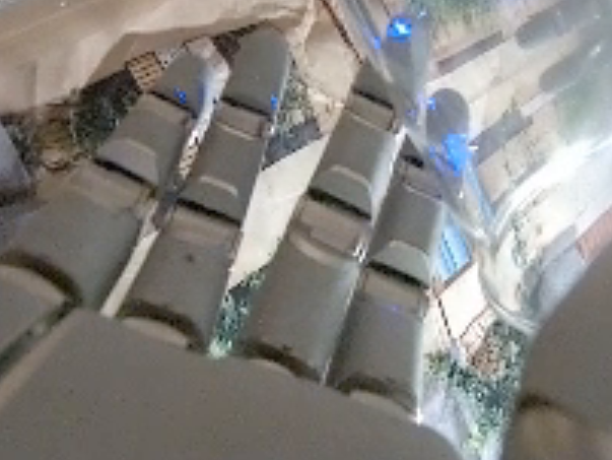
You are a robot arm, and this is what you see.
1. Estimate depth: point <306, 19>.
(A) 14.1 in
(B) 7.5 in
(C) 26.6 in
(C)
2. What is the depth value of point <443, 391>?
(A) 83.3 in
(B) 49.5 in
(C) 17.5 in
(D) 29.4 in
(D)
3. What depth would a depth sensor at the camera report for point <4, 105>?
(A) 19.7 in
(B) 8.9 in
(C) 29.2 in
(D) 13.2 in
(A)
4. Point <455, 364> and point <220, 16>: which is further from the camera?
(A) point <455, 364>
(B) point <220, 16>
(A)
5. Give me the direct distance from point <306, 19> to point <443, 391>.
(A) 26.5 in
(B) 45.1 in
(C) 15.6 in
(C)
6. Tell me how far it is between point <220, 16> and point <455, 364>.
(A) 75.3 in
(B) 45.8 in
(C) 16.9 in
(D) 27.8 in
(C)
